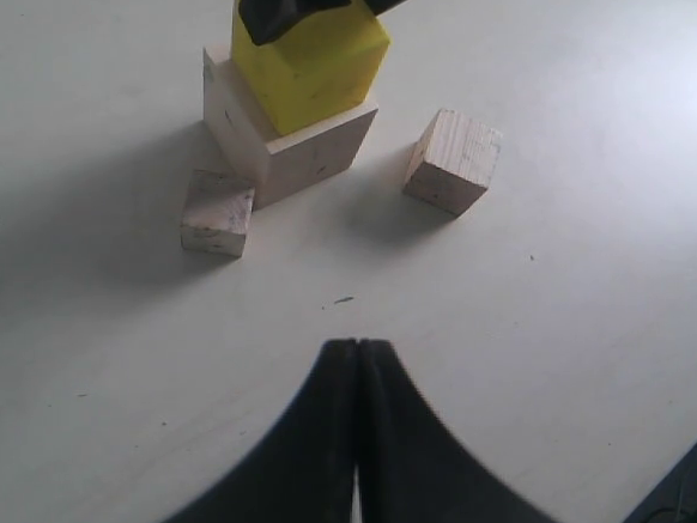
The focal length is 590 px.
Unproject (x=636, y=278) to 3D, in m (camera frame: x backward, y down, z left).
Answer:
(-0.456, 0.013, -0.222)

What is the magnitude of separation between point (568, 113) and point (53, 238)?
0.41 m

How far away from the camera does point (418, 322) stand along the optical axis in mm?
404

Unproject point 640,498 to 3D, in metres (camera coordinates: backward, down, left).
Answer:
(-0.397, 0.155, -0.191)

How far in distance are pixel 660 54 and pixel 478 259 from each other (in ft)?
0.99

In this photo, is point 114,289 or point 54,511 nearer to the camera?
point 54,511

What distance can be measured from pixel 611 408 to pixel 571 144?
0.21 m

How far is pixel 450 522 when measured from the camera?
6.3cm

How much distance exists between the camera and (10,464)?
325 mm

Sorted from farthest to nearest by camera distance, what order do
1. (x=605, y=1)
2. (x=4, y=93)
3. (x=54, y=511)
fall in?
(x=605, y=1) → (x=4, y=93) → (x=54, y=511)

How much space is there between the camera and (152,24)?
1.430ft

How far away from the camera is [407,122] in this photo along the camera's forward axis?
0.46 metres

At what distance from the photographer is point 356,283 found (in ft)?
1.32

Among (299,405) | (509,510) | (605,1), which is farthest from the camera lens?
(605,1)

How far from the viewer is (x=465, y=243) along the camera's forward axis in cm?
43.2

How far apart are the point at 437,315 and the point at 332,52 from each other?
7.77 inches

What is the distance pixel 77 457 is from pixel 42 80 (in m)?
0.25

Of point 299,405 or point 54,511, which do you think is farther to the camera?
point 54,511

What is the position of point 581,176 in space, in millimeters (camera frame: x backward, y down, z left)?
(-478, -70, -190)

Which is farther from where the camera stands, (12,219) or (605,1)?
(605,1)

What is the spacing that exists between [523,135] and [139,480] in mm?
370

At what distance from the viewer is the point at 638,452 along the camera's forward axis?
1.339 ft

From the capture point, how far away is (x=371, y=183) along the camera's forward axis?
432 mm
